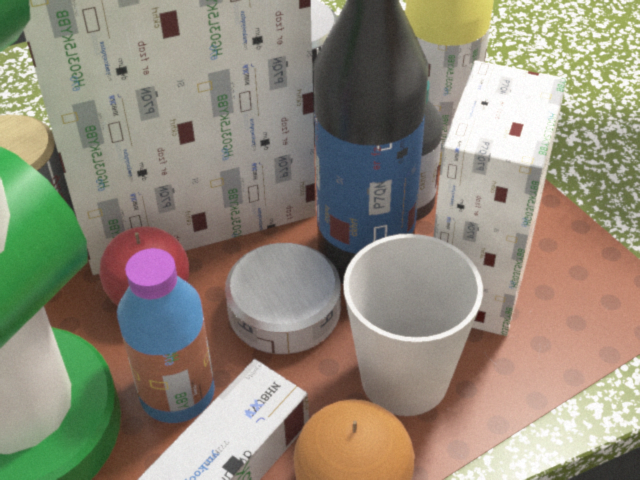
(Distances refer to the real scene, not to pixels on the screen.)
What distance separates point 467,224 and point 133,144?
0.240 meters

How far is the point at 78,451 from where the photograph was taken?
64.5 cm

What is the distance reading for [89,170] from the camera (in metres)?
0.711

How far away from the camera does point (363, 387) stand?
713 millimetres

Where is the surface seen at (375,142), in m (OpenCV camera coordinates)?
(0.037, -0.064, 0.663)

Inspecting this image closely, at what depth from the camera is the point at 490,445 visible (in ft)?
2.242

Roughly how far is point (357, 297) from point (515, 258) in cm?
11.1

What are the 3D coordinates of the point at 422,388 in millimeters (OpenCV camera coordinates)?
(68, 99, 667)

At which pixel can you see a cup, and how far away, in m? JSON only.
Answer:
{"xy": [410, 305], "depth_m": 0.710}

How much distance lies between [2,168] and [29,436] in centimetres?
18.7

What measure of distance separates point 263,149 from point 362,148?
0.112 metres

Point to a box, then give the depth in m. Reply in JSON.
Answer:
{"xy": [497, 179], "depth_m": 0.633}

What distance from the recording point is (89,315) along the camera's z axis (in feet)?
2.502

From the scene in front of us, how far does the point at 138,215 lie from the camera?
759 millimetres

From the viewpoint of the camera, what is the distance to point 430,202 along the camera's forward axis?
82.0 cm

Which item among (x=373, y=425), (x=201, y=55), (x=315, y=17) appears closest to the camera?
(x=373, y=425)

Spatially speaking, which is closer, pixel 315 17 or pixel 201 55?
pixel 201 55

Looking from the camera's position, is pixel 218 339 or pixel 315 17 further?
pixel 315 17

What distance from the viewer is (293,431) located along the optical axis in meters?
0.678
